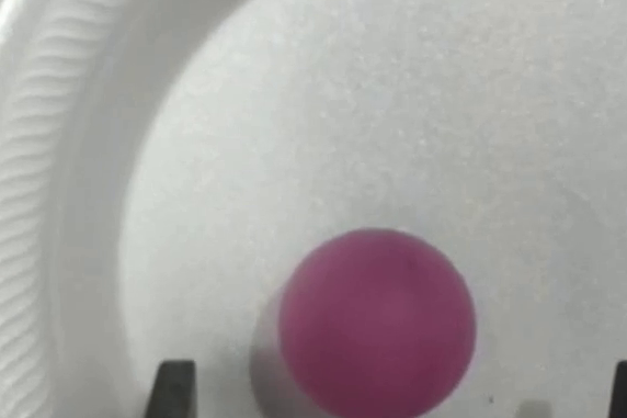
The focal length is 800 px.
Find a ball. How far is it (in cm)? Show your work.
Position in the image: (376, 325)
Endpoints: (277, 328), (476, 328)
Size in the image = 476 - 277 = 199 px
Real size ≈ 3.8 cm
Distance = focal length · real size / size in the image = 800 · 3.8 / 199 = 15.3 cm
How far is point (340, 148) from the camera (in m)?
0.17
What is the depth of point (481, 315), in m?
0.18
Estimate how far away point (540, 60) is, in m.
0.18
